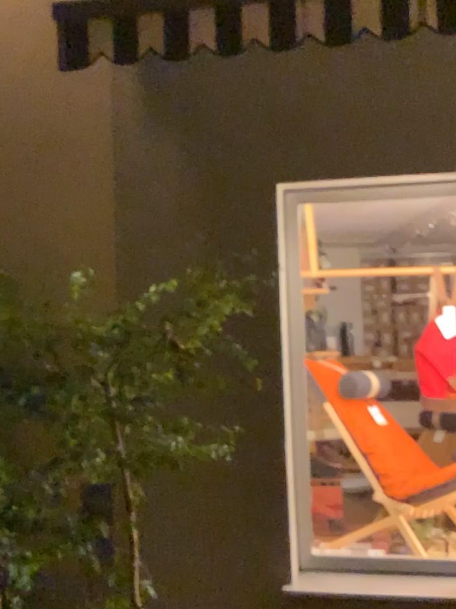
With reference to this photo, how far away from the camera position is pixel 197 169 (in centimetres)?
455

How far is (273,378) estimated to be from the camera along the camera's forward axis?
4.63 metres

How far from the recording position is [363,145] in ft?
14.6

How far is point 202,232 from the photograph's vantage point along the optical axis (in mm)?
4562

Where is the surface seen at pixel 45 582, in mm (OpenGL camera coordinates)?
(-664, -1013, -3712)

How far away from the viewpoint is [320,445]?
482cm

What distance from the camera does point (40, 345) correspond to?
12.2 feet

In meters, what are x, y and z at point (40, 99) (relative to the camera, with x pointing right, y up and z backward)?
(-0.86, 0.94, -4.62)

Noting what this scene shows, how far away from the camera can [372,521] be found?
488cm

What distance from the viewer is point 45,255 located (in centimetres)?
463

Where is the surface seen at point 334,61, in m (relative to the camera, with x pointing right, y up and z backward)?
(0.46, 1.05, -4.42)

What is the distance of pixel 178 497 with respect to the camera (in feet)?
14.8
